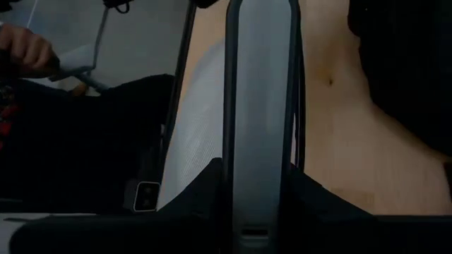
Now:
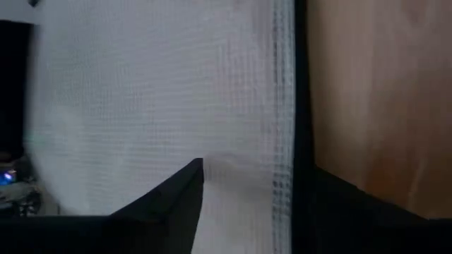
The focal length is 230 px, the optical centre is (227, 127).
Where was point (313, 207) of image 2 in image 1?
on the gripper
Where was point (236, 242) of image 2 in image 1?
out of view
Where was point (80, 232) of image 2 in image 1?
on the gripper
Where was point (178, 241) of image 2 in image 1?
on the gripper
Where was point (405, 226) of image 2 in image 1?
on the gripper
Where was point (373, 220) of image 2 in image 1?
on the gripper
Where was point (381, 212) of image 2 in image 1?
on the gripper
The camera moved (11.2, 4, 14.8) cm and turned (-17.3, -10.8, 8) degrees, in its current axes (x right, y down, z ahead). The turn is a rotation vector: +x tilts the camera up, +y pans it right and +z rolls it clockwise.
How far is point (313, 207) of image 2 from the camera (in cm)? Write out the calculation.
In image 1: it moves with the camera, so can't triangulate
Estimated depth ~ 8.3 cm
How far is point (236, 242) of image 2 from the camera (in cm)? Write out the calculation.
In image 1: out of view, so can't triangulate
Estimated depth ~ 11.7 cm
